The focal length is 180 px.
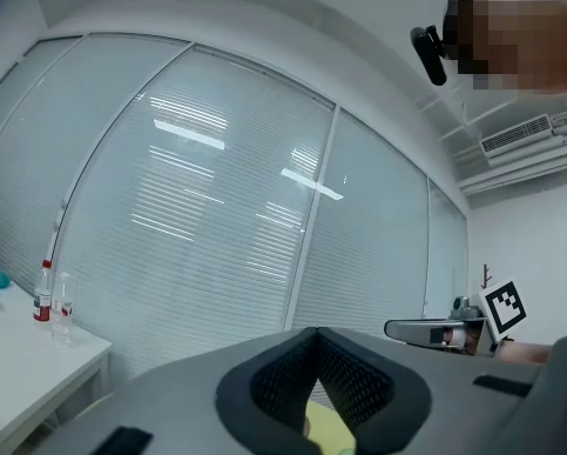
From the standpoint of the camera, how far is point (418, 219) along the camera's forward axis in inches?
44.82

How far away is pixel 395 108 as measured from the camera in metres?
1.374

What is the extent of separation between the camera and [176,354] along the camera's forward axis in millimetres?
569

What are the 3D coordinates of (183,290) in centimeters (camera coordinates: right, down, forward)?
(-39.4, 23.7, 63.6)

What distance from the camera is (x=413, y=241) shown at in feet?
3.514

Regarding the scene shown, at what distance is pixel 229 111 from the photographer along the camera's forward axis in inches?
33.23

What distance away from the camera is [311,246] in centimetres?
82.5

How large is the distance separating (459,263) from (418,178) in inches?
42.28

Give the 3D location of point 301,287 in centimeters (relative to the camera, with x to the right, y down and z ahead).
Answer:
(7.5, 27.1, 76.9)

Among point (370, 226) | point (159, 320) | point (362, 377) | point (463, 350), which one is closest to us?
point (362, 377)

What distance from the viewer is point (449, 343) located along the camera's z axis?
0.426 feet

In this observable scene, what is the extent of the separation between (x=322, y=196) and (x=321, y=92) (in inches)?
30.82

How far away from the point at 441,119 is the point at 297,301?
2756 mm

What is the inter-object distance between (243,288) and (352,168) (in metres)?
0.901

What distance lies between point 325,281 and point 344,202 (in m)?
0.442

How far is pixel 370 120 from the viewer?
3.880 ft

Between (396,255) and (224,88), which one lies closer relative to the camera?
(224,88)

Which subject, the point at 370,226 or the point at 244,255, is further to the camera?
the point at 370,226

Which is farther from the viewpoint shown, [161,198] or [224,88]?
[224,88]

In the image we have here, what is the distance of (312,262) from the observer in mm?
810

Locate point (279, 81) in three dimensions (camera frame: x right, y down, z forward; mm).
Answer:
(-54, -945, 997)

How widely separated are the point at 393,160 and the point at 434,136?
1.235 meters

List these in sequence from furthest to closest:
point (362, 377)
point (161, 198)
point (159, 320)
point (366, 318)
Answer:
point (366, 318) → point (161, 198) → point (159, 320) → point (362, 377)
